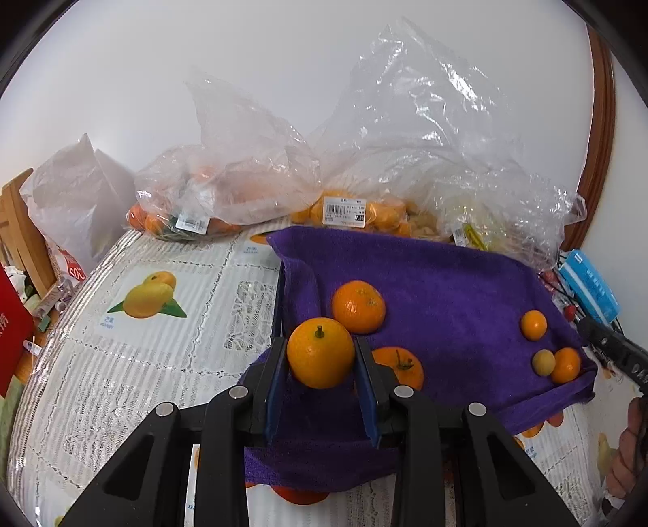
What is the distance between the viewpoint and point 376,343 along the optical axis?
0.190 m

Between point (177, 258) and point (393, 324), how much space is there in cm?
23.3

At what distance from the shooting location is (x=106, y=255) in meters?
0.235

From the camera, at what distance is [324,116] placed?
330mm

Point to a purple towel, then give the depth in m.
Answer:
(446, 292), 0.250 m

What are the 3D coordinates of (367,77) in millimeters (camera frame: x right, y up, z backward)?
(43, 188, -169)

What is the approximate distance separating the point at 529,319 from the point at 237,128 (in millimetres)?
354

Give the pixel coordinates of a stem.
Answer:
(320, 332)

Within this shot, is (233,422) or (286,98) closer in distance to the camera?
(233,422)

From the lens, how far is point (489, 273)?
0.276 m

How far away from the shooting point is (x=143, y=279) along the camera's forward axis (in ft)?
0.696

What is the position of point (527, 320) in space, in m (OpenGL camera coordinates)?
(0.229, -0.042, -0.202)

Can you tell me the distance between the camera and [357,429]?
133mm

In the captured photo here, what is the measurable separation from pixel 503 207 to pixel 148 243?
1.515 feet

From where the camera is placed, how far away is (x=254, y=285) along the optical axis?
8.96 inches

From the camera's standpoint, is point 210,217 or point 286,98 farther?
point 286,98

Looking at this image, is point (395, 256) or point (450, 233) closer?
point (395, 256)

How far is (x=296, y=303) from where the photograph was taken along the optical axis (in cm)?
19.0

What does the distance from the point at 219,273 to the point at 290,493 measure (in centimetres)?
20.0
